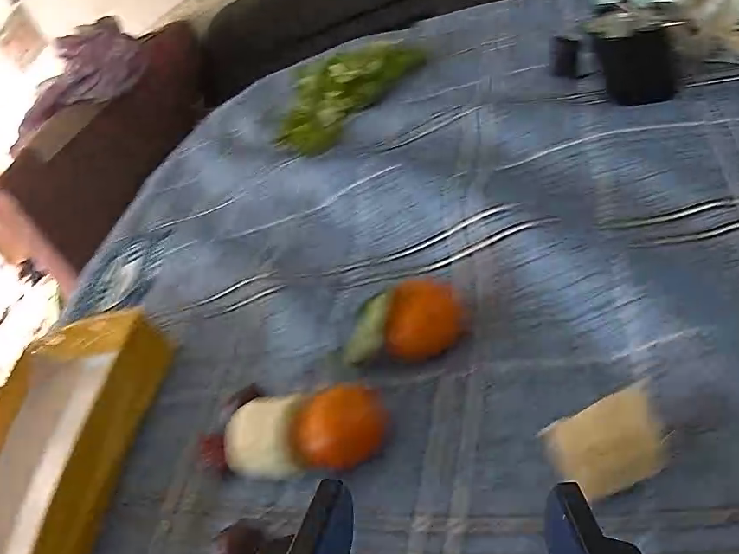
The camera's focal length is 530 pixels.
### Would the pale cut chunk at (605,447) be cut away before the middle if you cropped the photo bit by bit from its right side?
Yes.

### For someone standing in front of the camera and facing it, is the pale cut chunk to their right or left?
Left.

